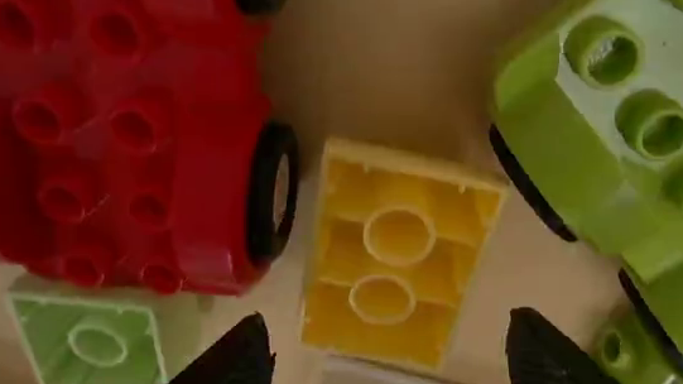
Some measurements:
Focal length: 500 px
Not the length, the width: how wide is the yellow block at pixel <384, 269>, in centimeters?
Approx. 3.0 cm

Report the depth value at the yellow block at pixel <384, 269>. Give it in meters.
Approx. 0.095 m

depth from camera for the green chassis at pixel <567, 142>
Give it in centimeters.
Approx. 7.6 cm

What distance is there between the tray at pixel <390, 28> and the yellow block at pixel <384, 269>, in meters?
Approx. 0.047 m

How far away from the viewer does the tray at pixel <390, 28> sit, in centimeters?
Approx. 9.6 cm

